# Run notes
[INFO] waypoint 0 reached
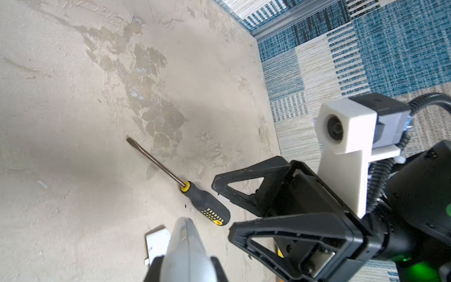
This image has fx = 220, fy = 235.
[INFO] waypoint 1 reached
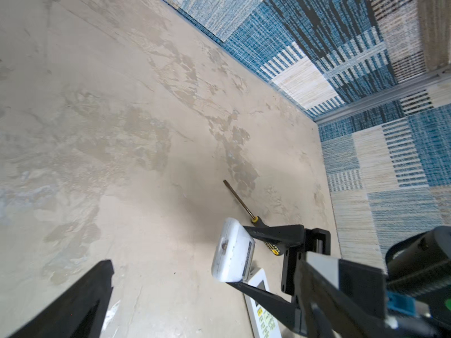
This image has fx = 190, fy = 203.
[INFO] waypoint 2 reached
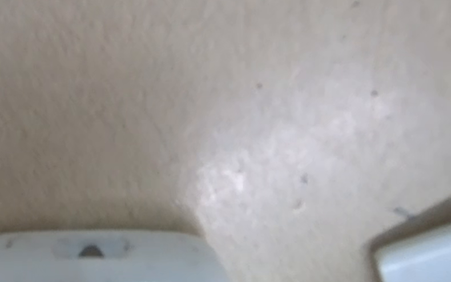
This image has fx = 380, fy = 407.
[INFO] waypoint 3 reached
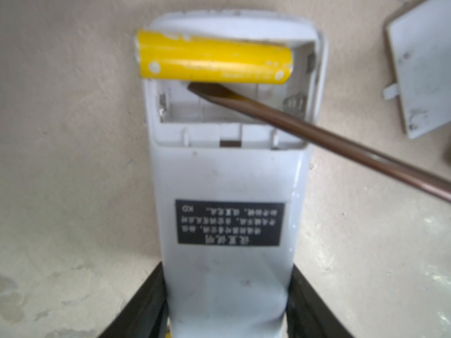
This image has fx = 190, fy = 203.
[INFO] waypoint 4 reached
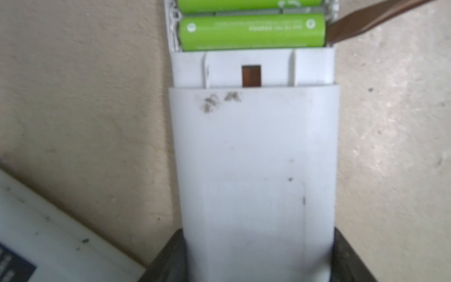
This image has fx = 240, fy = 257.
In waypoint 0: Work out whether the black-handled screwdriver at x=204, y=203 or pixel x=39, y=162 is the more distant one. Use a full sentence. Seen from the camera, of the black-handled screwdriver at x=204, y=203 and pixel x=39, y=162 the further one is the black-handled screwdriver at x=204, y=203.
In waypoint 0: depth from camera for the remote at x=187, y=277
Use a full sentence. Measured from the camera, the remote at x=187, y=277 is 5.8 cm away.
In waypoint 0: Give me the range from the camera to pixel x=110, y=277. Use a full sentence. The camera sees pixel x=110, y=277 at a depth of 18.7 cm.
